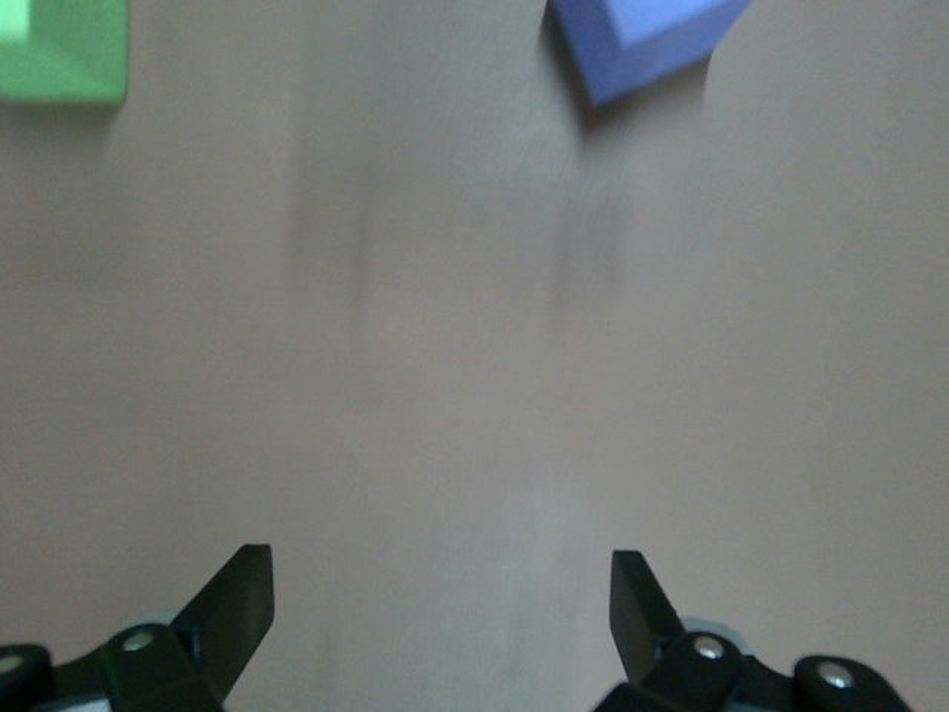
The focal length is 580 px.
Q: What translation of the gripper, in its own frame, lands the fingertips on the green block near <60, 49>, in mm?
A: left 171 mm, up 189 mm, forward 99 mm
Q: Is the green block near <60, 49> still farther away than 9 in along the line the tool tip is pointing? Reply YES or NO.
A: NO
